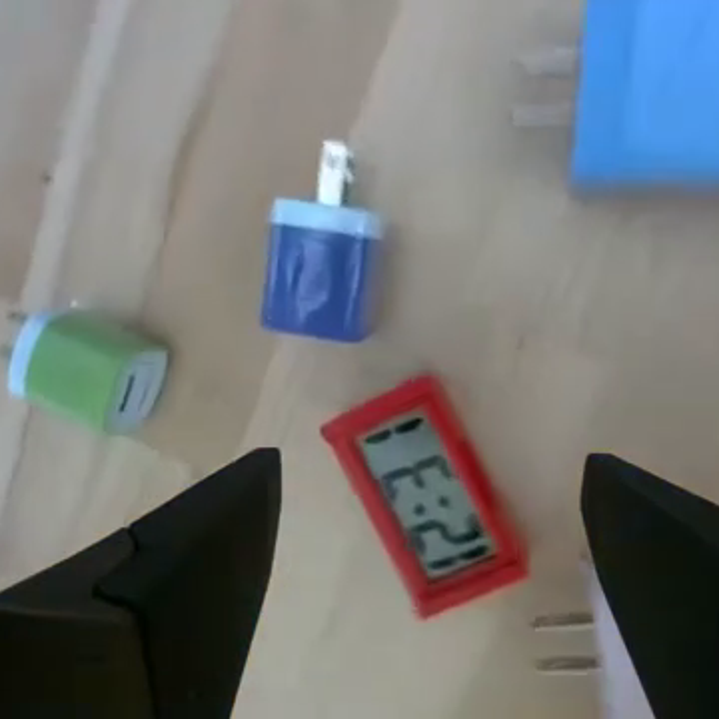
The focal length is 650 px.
Query: In the wrist view, how should the gripper be shifted to sit in line with the light blue block at (716,76), in centimeters? Leave out the unit. Positive means left and down.
Result: (-6.7, -6.7)
Query: Do you know how far the fingertips are from the small red digital clock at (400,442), in centimeters? Leave out the unit.
Result: 7.4
Query: Teleop check — nudging the hand 11 cm forward, would it still be short of the light blue block at (716,76)?
Result: no
